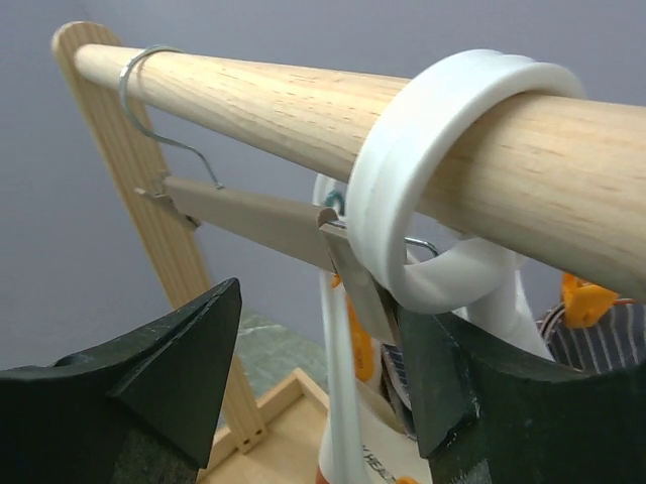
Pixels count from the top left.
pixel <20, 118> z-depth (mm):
559
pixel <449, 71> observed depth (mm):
72
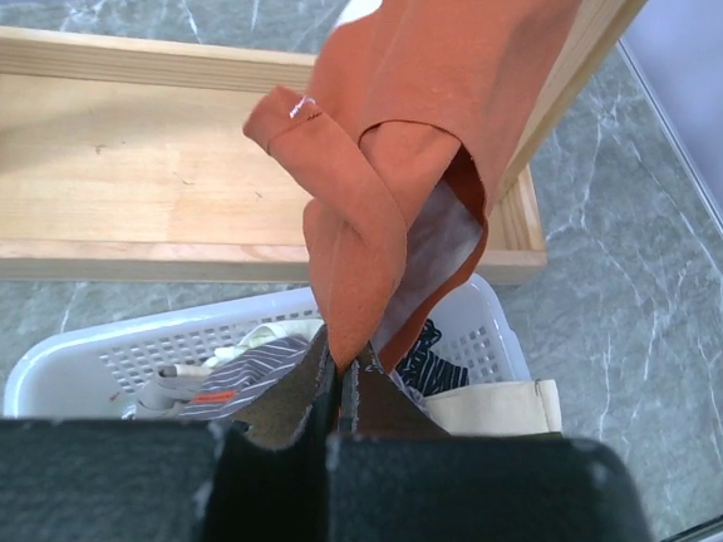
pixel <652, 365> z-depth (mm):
510
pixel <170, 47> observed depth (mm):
492
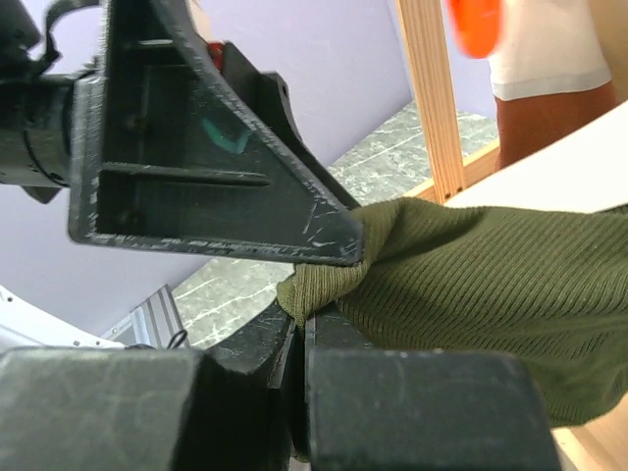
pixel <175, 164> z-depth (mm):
125
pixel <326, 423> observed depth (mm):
30
